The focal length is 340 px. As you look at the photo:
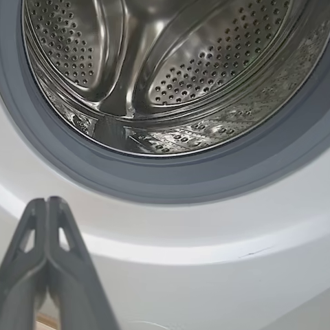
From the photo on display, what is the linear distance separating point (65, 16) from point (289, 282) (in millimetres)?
571

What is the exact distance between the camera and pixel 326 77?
37.0 cm

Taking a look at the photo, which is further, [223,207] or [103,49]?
[103,49]

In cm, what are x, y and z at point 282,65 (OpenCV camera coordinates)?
(20.0, -17.9, 71.8)

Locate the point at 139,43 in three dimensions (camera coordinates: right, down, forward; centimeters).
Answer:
(-5.2, -23.4, 68.8)

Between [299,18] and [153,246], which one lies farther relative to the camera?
[299,18]

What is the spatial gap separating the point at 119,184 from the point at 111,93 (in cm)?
39.0

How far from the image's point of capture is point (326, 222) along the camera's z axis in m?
0.419

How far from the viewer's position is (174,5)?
26.02 inches

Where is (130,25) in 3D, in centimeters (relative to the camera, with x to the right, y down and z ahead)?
(-6.6, -26.2, 66.4)

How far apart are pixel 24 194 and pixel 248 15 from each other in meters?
0.529

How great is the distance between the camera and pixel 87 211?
1.358 feet

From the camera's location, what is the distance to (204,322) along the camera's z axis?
0.518 meters

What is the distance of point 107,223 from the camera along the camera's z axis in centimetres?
42.7

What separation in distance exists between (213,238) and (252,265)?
55 mm

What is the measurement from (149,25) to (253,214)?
1.377ft

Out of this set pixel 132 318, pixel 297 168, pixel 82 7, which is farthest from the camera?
pixel 82 7

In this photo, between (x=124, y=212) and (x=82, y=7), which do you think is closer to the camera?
(x=124, y=212)

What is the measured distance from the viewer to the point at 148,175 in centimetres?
41.4

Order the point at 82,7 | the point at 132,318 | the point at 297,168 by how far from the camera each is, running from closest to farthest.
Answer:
the point at 297,168, the point at 132,318, the point at 82,7

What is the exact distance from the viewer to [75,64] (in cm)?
69.7

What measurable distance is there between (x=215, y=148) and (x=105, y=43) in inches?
14.11

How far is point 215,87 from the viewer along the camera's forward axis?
76.2cm
